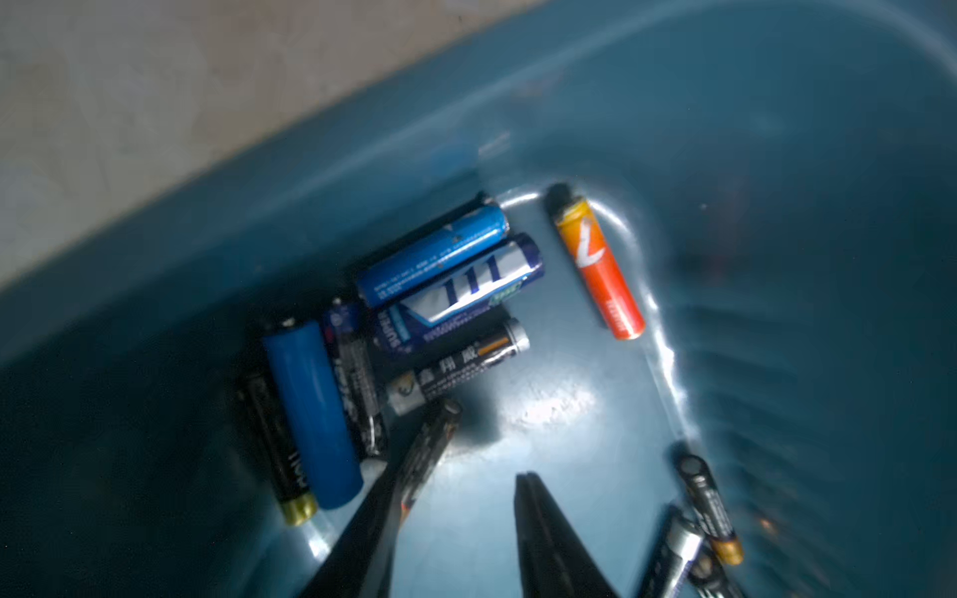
Aligning the claw with the batteries at column 414, row 320 in the gripper frame takes 1.3 centimetres left and 4.5 centimetres up.
Along the gripper's pointing direction, the batteries at column 414, row 320 lie ahead of the fingertips by 1.1 centimetres.
